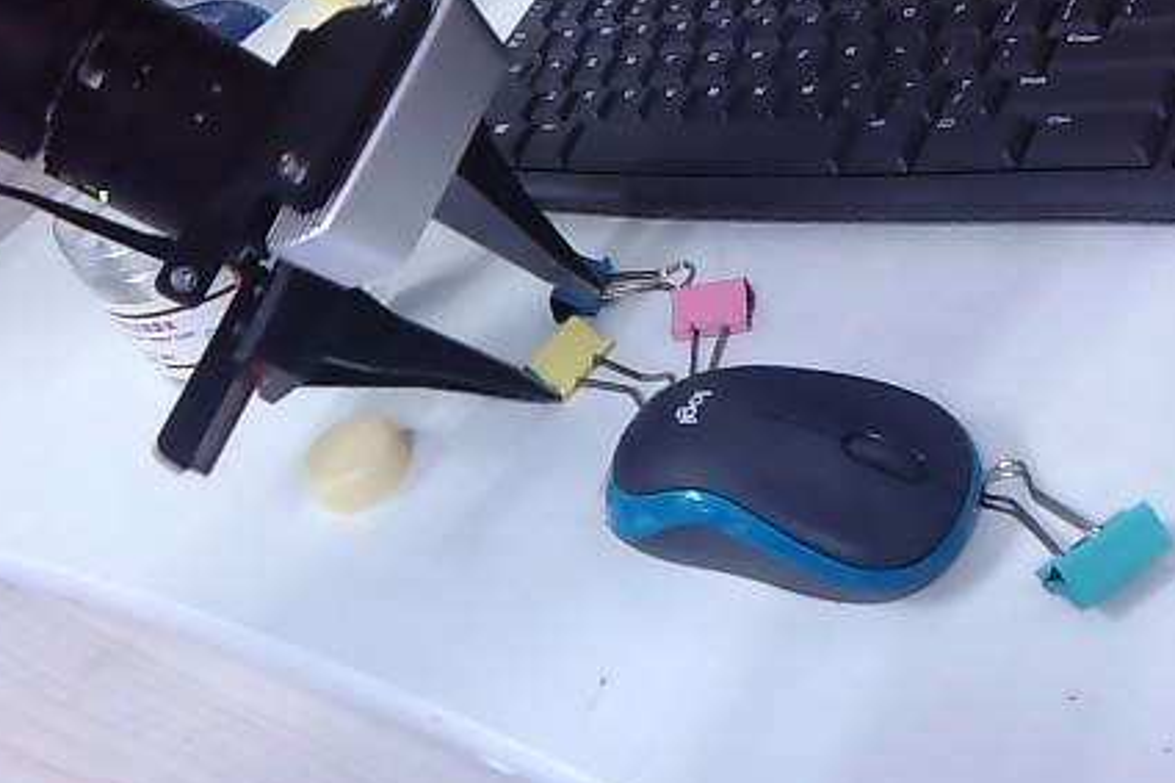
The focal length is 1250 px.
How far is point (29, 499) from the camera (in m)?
0.465
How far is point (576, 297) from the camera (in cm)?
42.7
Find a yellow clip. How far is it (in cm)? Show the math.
Location: (573, 349)
Edges: (546, 381), (593, 326)
Size in the image = √((593 - 546)² + (381 - 326)²) = 72 px
Actual size ≈ 2.5 cm
Depth = focal length × actual size / size in the image = 1250 × 2.5 / 72 = 43.4 cm
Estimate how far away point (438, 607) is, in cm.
35.2
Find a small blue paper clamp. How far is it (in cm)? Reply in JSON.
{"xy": [1115, 546], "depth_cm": 27.5}
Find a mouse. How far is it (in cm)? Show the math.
Location: (819, 482)
Edges: (623, 434), (975, 520)
Size in the image = √((975 - 623)² + (520 - 434)²) = 362 px
Actual size ≈ 9.0 cm
Depth = focal length × actual size / size in the image = 1250 × 9.0 / 362 = 31.1 cm
